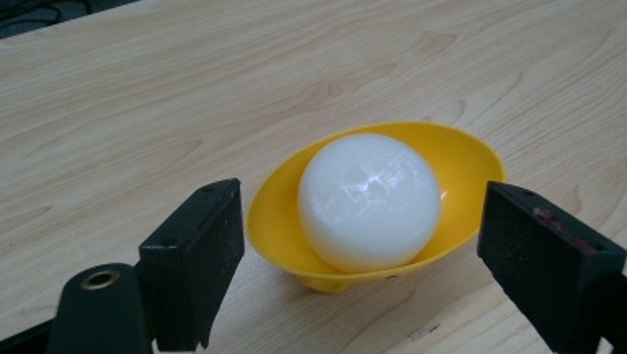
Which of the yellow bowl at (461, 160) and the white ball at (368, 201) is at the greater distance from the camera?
The yellow bowl

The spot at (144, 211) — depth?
22.1 cm

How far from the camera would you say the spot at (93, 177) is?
23.3 cm

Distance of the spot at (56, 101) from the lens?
26.5 cm

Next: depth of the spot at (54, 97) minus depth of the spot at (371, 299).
7.4 cm

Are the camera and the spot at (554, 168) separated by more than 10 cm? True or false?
True

